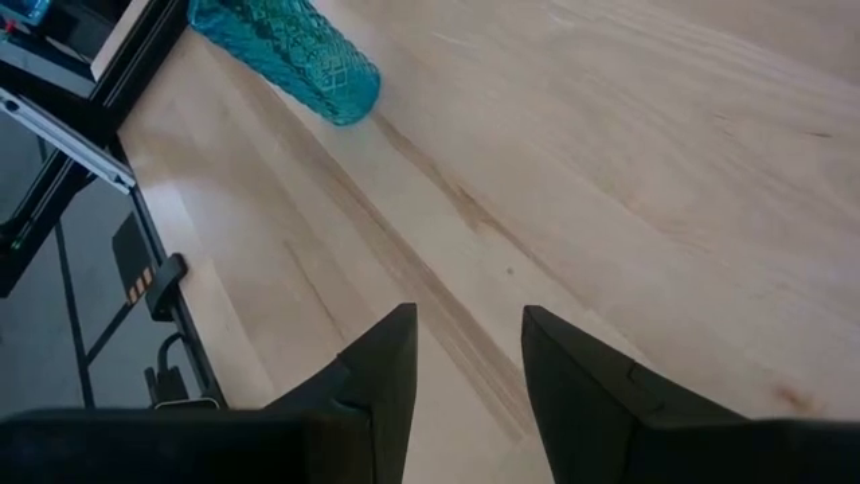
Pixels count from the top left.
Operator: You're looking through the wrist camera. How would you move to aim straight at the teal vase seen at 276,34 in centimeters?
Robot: 10.0 cm left; 8.2 cm up
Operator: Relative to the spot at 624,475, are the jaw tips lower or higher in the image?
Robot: Higher
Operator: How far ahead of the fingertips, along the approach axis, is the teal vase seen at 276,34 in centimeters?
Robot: About 17.8 cm
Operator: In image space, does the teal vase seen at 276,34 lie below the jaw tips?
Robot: No
